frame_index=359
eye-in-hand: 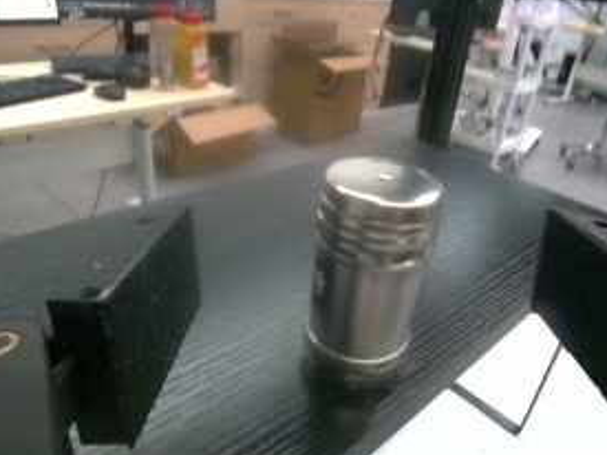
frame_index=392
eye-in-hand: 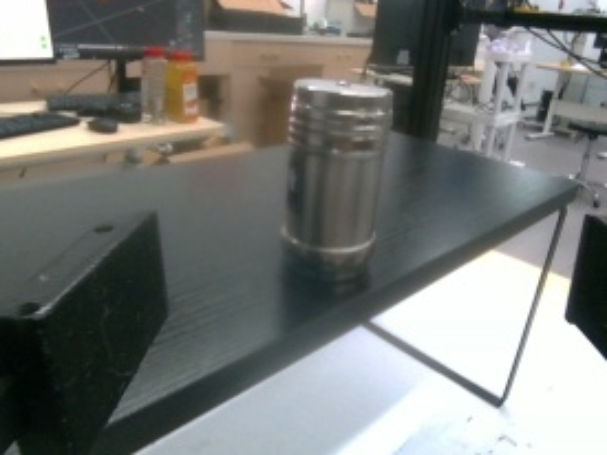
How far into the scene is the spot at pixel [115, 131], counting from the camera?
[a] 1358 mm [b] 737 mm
[a] 1358 mm
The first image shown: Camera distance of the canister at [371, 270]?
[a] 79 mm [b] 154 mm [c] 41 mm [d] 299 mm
[b] 154 mm
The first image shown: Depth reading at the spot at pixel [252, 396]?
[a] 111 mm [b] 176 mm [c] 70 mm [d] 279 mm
[b] 176 mm
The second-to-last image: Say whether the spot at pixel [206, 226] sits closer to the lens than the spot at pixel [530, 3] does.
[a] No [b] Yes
[b] Yes
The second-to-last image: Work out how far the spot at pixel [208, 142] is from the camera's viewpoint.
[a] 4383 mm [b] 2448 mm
[b] 2448 mm
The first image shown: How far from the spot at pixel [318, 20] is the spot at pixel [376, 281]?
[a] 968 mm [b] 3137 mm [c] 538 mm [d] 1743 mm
[b] 3137 mm
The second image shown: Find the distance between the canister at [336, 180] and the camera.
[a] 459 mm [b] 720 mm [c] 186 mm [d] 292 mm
[c] 186 mm
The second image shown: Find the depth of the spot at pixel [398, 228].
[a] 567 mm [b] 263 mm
[b] 263 mm
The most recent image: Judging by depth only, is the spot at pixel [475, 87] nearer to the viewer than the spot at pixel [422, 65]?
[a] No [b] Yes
[a] No
